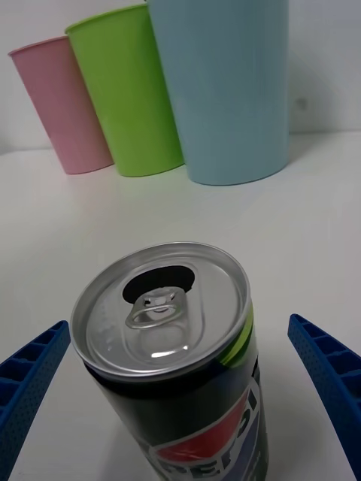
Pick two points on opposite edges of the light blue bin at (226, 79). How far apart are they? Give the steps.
Real span: about 14.2 cm
Edge pixels: (168, 92), (286, 92)
Span in pixels = 286 - 168 = 118 px
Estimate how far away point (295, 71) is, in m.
0.459
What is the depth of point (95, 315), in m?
0.087
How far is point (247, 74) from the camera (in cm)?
31.4
